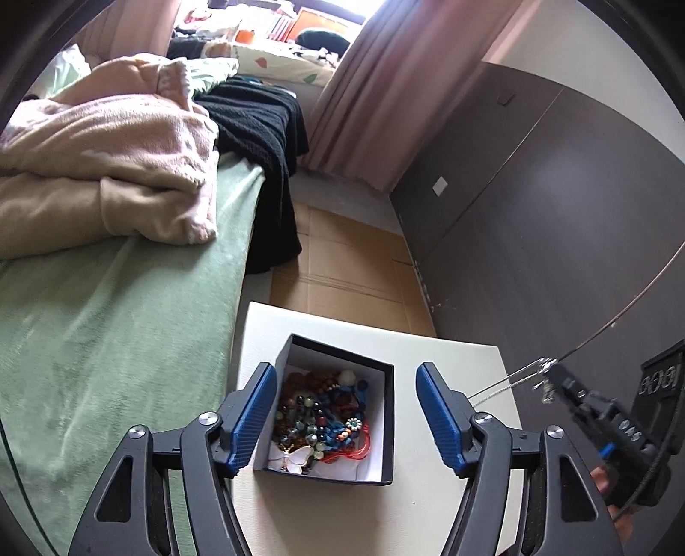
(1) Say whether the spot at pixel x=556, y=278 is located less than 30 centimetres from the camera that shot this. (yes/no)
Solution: no
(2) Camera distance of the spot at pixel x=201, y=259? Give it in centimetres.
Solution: Approximately 29.0 centimetres.
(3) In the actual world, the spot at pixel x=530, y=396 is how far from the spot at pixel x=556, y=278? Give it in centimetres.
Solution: ~36.4 centimetres
